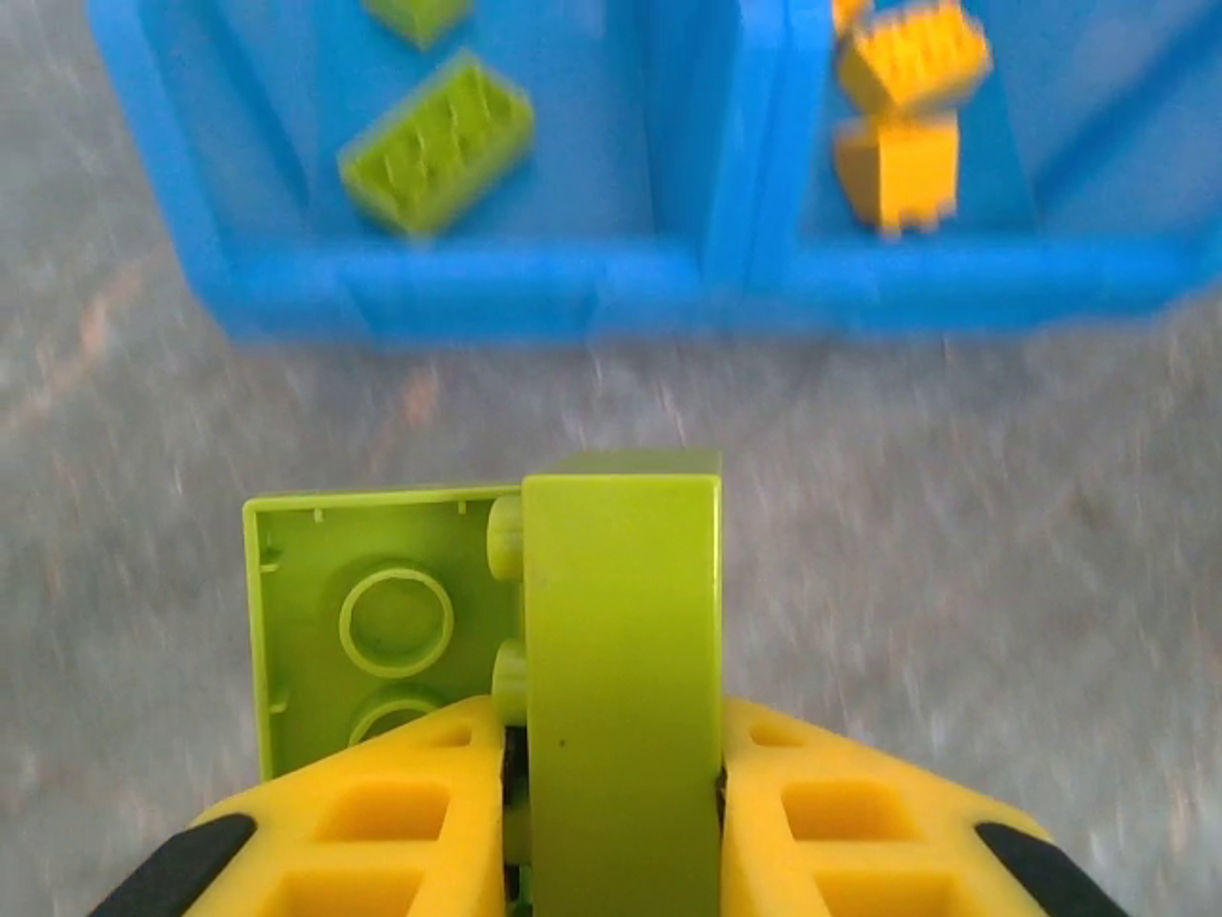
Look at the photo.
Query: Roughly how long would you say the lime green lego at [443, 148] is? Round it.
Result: About 7 cm.
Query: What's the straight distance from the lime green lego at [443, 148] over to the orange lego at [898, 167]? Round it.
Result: About 16 cm.
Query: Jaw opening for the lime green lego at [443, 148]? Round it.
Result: About 4 cm.
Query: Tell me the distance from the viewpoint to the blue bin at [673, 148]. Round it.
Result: About 25 cm.
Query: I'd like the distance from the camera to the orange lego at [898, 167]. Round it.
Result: About 27 cm.
